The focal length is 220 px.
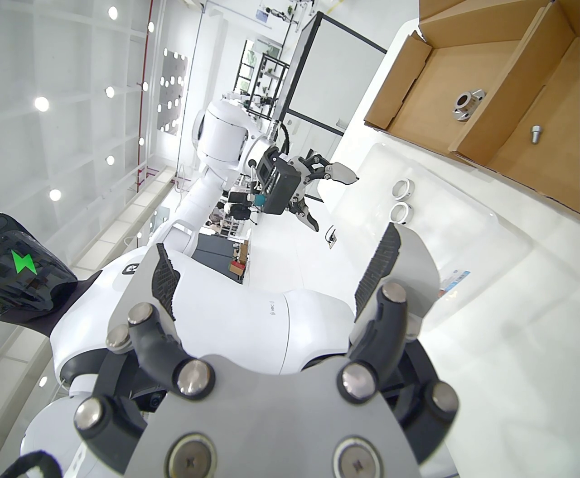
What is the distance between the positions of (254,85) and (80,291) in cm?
593.6

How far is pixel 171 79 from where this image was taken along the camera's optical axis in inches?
234.07

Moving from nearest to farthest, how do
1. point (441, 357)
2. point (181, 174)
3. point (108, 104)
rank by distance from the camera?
1. point (441, 357)
2. point (108, 104)
3. point (181, 174)

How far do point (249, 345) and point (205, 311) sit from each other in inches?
4.31

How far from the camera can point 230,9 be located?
16.952ft

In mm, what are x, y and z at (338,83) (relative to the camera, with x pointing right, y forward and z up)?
(277, 945, 656)

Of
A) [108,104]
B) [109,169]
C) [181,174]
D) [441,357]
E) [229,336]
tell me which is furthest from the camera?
[181,174]

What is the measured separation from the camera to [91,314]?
1.197ft

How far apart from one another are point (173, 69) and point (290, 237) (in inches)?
235.37

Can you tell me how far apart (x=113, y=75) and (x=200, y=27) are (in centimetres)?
252.0

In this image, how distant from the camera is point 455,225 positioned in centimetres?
33.1

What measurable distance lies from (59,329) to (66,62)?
5.943 meters

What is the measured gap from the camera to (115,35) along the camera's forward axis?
4546 millimetres

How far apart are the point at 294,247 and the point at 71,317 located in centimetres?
276.0

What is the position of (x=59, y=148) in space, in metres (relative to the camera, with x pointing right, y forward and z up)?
(-4.317, 4.176, 1.651)

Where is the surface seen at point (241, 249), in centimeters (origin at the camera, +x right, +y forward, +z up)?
(-83.1, 501.0, -42.6)

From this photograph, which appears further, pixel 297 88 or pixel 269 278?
pixel 269 278

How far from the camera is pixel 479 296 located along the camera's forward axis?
0.274m

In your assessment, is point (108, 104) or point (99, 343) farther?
point (108, 104)

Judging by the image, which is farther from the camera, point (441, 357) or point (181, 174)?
point (181, 174)

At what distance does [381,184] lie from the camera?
53.3 centimetres

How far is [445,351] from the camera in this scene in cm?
29.8

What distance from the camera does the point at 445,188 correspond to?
365 millimetres
